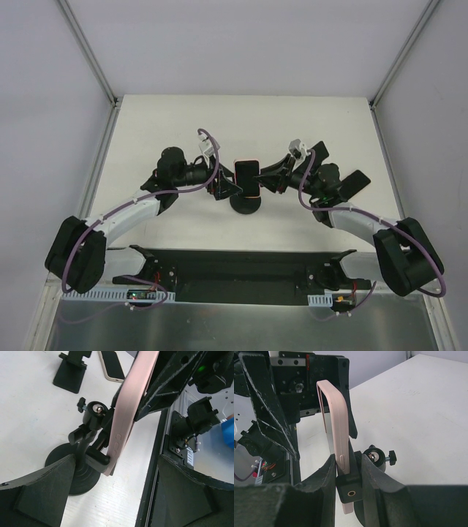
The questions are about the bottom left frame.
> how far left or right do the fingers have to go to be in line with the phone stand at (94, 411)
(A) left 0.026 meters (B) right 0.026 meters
A
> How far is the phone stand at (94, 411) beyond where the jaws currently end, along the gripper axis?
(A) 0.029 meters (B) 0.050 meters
B
